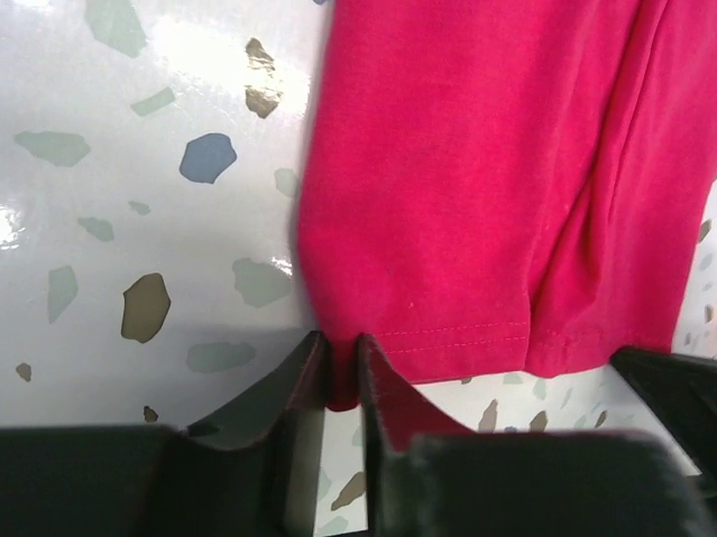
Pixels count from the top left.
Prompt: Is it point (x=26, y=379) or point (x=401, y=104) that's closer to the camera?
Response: Point (x=26, y=379).

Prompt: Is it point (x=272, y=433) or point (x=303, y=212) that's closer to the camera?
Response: Point (x=272, y=433).

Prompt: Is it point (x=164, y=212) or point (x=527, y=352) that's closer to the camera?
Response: Point (x=164, y=212).

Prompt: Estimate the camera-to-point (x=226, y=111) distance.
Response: 11.8 centimeters.

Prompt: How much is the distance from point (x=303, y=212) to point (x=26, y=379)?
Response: 8.6 centimeters.

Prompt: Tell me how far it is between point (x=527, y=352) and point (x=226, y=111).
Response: 15.5 centimeters.

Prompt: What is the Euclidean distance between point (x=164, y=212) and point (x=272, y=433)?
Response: 7.4 centimeters.

